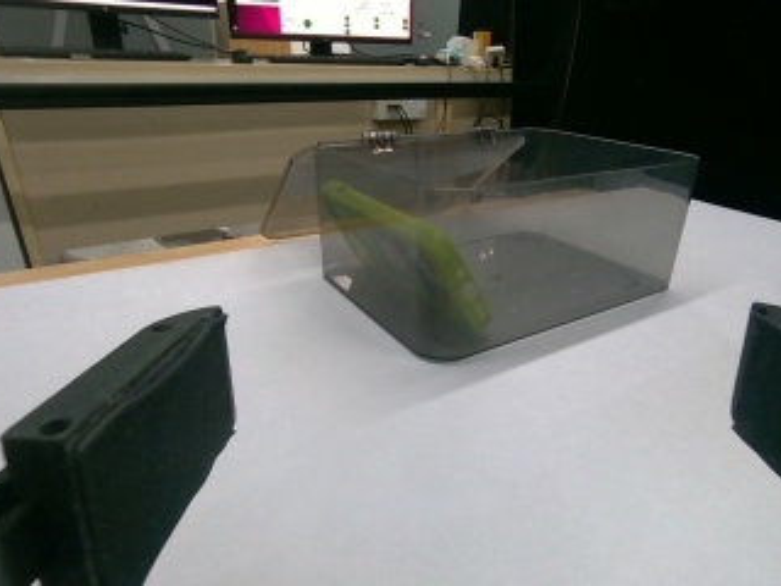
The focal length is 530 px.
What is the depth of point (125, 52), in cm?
144.2
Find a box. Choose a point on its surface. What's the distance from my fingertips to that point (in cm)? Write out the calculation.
Where the fingertips would meet: pixel (471, 327), depth ≈ 11.4 cm
Box: pixel (501, 230), depth ≈ 27.8 cm
Forward = object depth - fingertip depth = 27.8 - 11.4 = 16.4 cm
Right of the fingertips ≈ 3.0 cm
Down from the fingertips ≈ -4.0 cm
Distance = √(forward² + right² + down²) = √(16.4² + 3.0² + (-4.0)²) = 17.1 cm
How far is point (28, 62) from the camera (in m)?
1.116
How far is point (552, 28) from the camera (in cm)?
146.1
